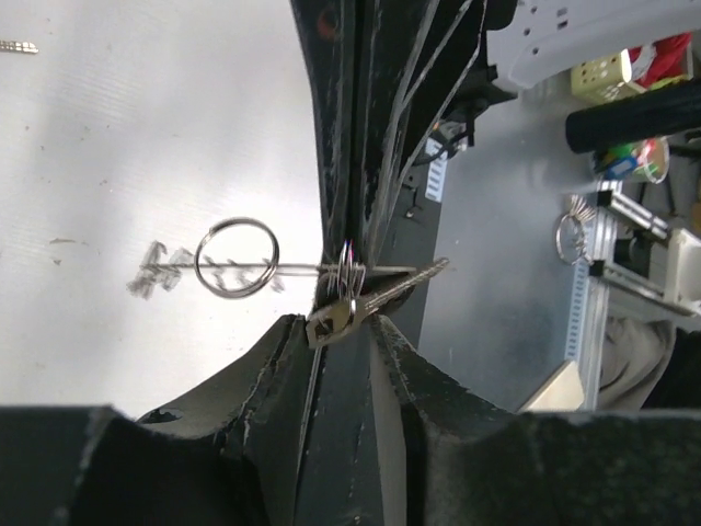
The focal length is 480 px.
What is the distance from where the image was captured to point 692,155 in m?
2.84

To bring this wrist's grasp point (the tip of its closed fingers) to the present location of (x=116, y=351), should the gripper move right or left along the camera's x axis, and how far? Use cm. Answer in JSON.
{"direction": "left", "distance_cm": 18.5}

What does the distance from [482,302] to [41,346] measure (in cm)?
50.7

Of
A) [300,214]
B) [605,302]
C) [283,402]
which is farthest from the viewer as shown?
[605,302]

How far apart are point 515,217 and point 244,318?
435 millimetres

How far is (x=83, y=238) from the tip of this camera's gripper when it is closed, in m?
0.30

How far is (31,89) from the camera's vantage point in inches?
13.69

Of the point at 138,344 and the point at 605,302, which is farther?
the point at 605,302

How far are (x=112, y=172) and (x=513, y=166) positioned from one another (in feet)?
1.75

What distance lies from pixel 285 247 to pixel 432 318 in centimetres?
22.0

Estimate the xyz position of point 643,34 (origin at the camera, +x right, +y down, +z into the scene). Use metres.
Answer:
(0.232, -0.181, 0.378)

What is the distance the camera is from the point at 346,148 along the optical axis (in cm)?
10.9

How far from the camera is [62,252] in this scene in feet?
1.17

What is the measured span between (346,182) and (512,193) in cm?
62.5

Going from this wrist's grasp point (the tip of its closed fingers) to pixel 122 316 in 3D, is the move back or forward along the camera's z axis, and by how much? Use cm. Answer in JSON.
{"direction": "forward", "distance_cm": 23.3}

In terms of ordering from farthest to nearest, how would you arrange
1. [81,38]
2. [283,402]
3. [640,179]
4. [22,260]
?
[640,179] → [81,38] → [22,260] → [283,402]

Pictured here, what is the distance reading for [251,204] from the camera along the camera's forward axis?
1.478 feet

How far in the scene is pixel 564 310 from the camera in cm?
76.2

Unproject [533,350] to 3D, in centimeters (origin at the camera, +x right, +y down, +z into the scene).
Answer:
(27.4, 13.0, 71.3)

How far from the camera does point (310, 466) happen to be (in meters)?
0.48

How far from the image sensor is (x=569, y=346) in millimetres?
769

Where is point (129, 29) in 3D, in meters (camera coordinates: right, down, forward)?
(-0.183, -0.194, 0.389)

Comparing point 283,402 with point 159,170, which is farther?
point 159,170

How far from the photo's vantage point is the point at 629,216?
0.86 meters

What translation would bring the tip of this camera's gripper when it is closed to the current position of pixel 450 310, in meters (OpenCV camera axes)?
(0.132, 0.041, 0.460)

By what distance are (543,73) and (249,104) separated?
0.28 meters

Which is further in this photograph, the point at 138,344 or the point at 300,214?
the point at 300,214
